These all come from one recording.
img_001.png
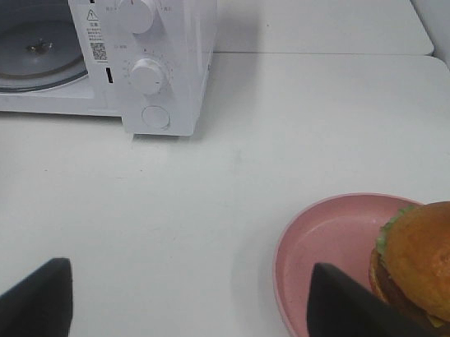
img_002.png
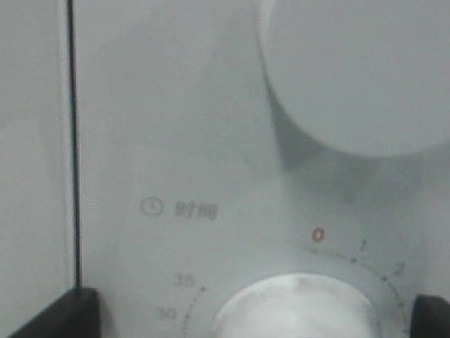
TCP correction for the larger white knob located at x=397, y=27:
1.7 centimetres right, 6.3 centimetres up
